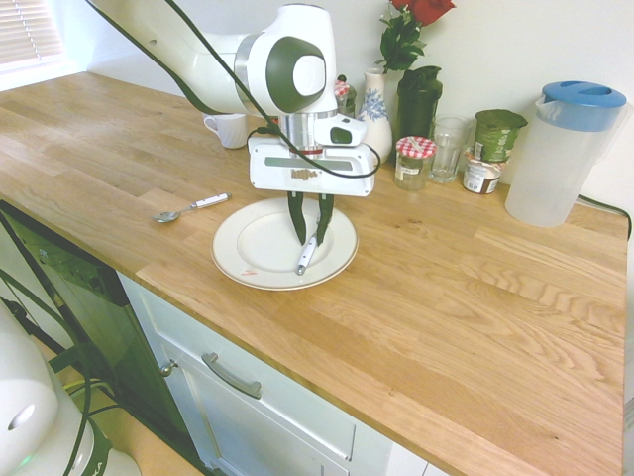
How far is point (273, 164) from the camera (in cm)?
61.0
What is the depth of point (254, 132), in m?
0.611
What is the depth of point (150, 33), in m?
0.404
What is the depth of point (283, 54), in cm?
42.9
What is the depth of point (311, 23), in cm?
48.2
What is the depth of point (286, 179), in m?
0.612
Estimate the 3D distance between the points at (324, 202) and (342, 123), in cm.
12.5
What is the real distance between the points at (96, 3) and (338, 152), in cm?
31.9
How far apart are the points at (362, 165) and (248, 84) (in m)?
0.195
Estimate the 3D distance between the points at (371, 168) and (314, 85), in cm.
15.6
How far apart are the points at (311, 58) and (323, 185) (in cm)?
19.3
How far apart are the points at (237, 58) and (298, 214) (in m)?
0.264
